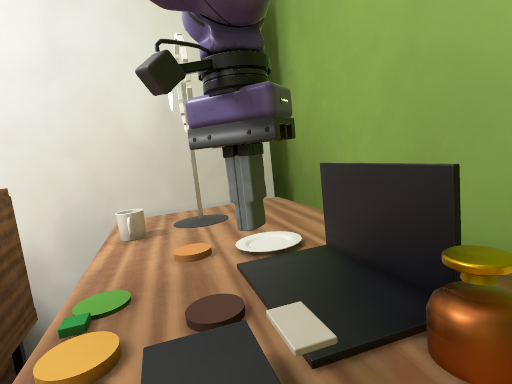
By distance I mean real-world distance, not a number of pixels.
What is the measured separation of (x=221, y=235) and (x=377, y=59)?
753 millimetres

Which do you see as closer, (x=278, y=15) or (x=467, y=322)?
(x=467, y=322)

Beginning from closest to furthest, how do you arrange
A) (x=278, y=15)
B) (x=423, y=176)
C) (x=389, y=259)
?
(x=423, y=176) → (x=389, y=259) → (x=278, y=15)

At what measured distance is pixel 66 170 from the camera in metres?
1.407

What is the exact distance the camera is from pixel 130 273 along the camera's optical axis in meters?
0.748

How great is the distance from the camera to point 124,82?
1444 millimetres

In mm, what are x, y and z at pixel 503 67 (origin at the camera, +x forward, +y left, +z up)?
(657, -518, 261)

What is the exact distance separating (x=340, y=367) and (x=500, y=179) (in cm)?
60.1

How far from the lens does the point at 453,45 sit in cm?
75.5

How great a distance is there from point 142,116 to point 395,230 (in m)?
1.298

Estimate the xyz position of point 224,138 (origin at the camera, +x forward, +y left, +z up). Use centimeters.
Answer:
(29.1, 2.9, 5.0)

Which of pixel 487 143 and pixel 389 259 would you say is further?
pixel 487 143

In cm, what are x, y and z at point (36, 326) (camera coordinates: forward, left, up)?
(143.0, 100.0, -61.3)

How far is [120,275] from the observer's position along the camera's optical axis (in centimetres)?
74.2

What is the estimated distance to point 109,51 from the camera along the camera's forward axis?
141.4 cm

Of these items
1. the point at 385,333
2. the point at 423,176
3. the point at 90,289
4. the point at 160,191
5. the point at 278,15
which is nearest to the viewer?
the point at 385,333

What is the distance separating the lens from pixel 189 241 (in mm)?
976

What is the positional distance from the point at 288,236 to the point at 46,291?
4.025ft

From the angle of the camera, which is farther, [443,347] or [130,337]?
[130,337]

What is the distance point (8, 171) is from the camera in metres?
1.342

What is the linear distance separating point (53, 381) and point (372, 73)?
3.608 ft

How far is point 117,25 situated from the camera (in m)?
1.414

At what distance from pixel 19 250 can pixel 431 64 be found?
146.2 centimetres
